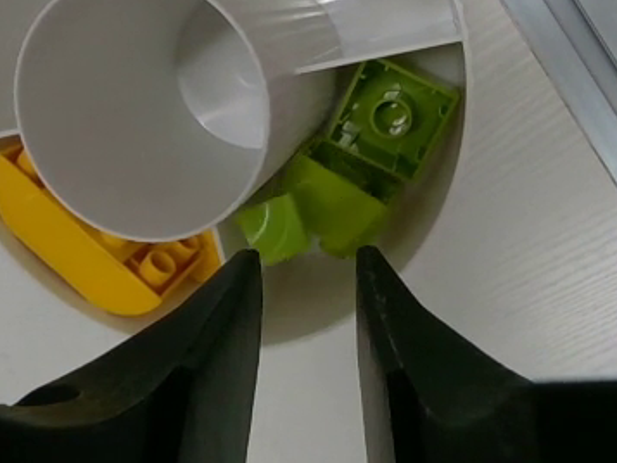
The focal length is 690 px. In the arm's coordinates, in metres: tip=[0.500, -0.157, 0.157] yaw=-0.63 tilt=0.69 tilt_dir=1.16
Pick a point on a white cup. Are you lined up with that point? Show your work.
White cup: pixel (161, 92)
Where the gripper would land if it went straight down: (343, 209)
Error right in the image ≈ -0.066 m
Error up in the image ≈ 0.030 m
Image right, in the arm's axes = (cos(yaw), sin(yaw)) = (cos(-0.63), sin(-0.63)) = (0.808, -0.589)
Image up, in the arm's axes = (-sin(yaw), cos(yaw)) = (0.589, 0.808)
Move = error right * image right + error up * image up = -0.066 * (0.808, -0.589) + 0.030 * (0.589, 0.808) = (-0.036, 0.063) m
Goal = tip + move = (0.500, -0.157) + (-0.036, 0.063) = (0.464, -0.094) m
Length of the move = sqrt((-0.036)^2 + 0.063^2) = 0.073 m
Lined up (within 0.02 m)? 0.073 >= 0.02, so no
